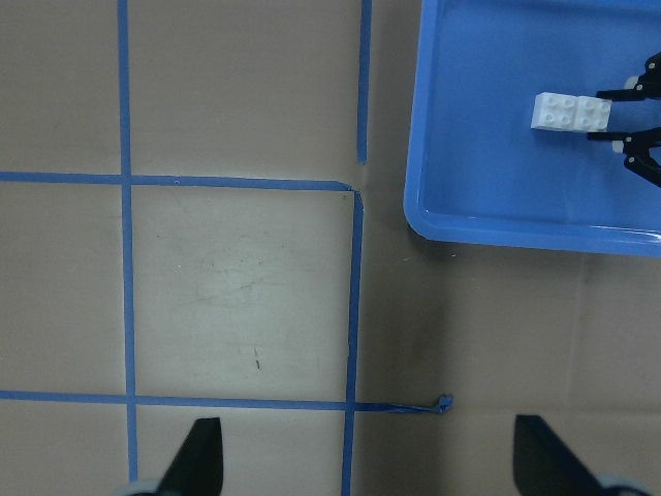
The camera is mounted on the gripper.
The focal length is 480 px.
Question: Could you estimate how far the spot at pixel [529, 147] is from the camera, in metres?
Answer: 0.483 m

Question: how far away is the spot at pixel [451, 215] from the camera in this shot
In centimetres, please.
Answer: 49.0 cm

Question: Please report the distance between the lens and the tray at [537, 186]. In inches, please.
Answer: 19.3 in

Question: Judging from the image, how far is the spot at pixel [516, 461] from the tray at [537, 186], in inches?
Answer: 15.9 in

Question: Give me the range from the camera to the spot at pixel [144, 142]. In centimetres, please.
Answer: 47.7 cm

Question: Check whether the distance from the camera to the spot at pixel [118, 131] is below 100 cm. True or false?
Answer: True

